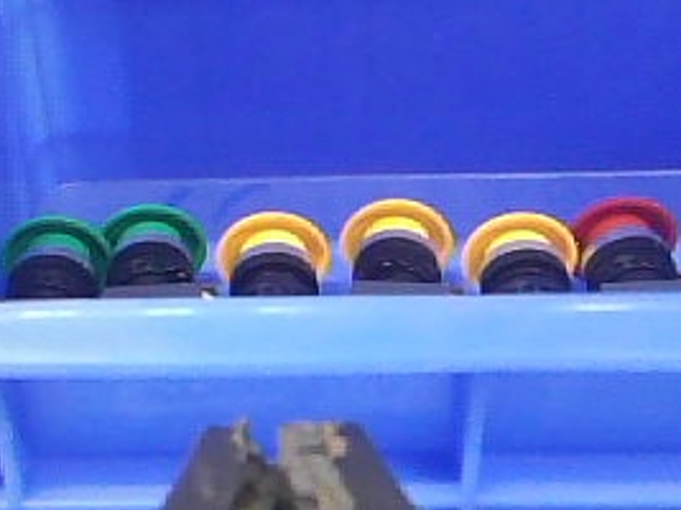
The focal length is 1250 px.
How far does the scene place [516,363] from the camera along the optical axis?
167 mm

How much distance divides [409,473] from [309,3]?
31.1 cm

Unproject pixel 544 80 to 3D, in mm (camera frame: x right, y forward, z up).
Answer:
(78, 489, 67)

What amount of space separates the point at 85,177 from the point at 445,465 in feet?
1.153

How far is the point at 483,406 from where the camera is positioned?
177mm

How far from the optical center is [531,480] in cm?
18.6

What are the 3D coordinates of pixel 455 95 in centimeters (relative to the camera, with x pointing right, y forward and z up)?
(4.5, 49.2, 6.2)

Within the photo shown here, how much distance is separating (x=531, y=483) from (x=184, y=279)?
0.791 ft

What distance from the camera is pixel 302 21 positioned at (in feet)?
1.555

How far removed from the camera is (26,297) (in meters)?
0.404

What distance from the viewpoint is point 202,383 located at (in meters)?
0.173

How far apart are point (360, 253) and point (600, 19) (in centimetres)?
13.6

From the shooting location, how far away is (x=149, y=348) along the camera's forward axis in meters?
0.166

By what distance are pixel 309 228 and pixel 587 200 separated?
0.423 feet

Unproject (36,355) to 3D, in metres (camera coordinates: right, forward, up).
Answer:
(-0.040, 0.164, -0.013)

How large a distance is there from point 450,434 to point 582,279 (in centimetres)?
25.3

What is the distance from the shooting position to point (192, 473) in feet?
0.356

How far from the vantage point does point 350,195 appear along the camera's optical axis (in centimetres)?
50.2
